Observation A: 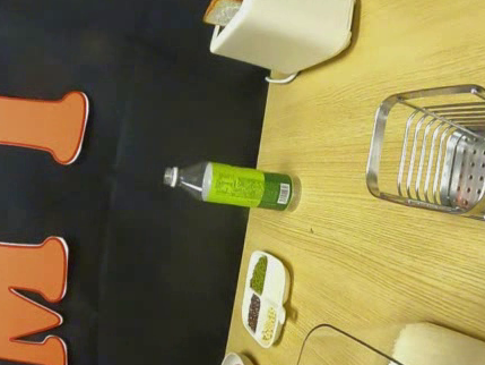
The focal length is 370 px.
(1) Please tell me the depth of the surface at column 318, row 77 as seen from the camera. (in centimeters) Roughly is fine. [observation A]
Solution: 58 cm.
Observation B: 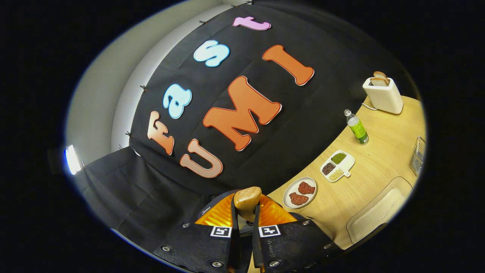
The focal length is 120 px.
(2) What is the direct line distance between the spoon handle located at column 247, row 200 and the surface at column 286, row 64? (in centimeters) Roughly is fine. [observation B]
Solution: Somewhere around 73 cm.
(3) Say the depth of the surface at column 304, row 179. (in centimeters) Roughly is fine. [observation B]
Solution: I'd say 58 cm.
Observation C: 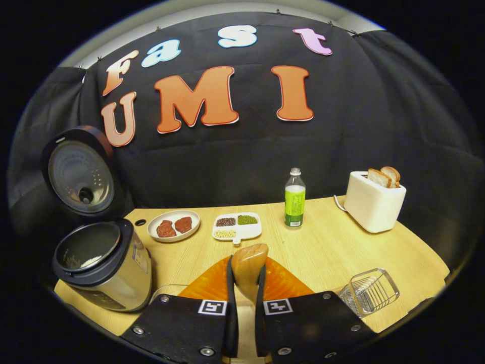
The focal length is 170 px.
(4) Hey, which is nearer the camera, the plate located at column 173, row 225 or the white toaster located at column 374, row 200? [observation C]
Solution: It's the white toaster.
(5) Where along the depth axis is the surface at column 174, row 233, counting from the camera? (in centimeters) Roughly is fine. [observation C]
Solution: Approximately 49 cm.
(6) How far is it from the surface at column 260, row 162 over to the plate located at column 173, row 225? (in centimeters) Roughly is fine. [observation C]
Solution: approx 47 cm
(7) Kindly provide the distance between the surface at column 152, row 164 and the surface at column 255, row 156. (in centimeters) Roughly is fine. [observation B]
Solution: Looks like 96 cm.
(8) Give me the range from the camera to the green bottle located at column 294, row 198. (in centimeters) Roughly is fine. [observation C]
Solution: 45 cm.
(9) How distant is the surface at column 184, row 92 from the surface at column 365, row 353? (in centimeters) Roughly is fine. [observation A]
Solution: Around 68 cm.
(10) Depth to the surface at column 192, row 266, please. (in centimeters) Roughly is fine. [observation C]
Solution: About 34 cm.
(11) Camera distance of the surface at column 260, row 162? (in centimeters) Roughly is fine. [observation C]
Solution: 71 cm from the camera.
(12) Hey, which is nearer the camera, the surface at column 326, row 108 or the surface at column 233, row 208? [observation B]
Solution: It's the surface at column 233, row 208.
